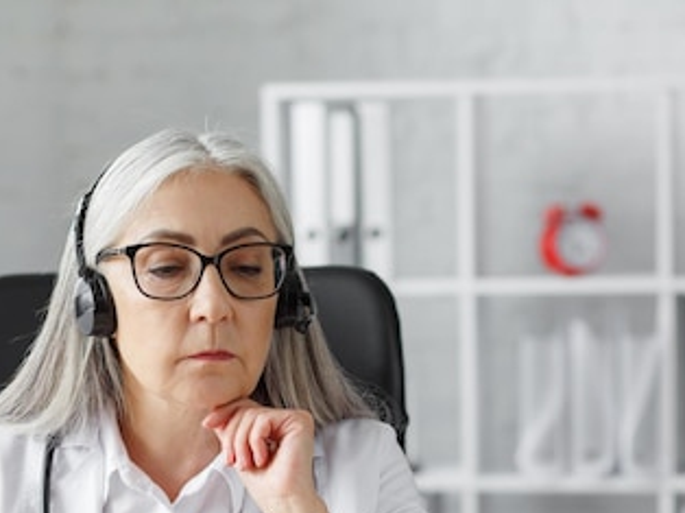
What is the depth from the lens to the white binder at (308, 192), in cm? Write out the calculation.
Edges: (307, 100), (308, 265)
Physical size parallel to the image plane ≈ 30.7 cm
Size in the image = √((308 - 307)² + (265 - 100)²) = 165 px
Focal length ≈ 2000 px
Depth = focal length × physical size / size in the image = 2000 × 30.7 / 165 = 372.1 cm
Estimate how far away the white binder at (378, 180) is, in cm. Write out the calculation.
Edges: (375, 100), (377, 273)
Physical size parallel to the image plane ≈ 32.8 cm
Size in the image = √((377 - 375)² + (273 - 100)²) = 173 px
Depth = focal length × physical size / size in the image = 2000 × 32.8 / 173 = 379.2 cm
